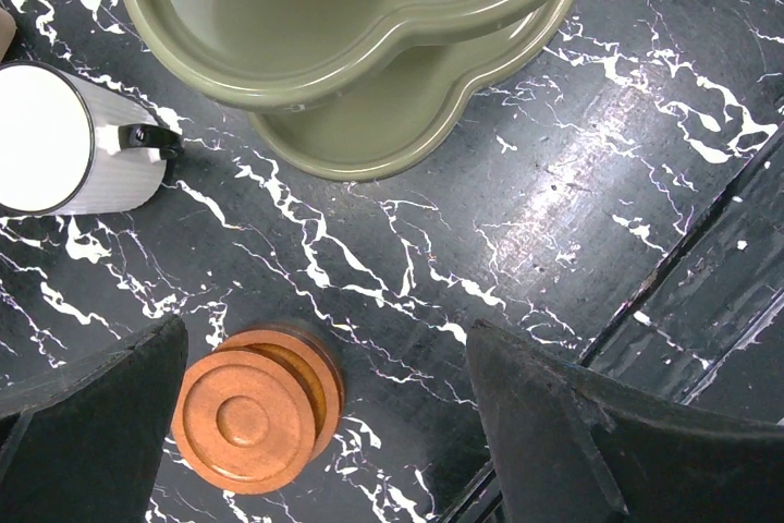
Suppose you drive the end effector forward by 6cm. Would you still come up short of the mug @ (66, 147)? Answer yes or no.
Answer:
Yes
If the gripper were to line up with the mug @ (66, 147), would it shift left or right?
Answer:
Pretty sure it's left.
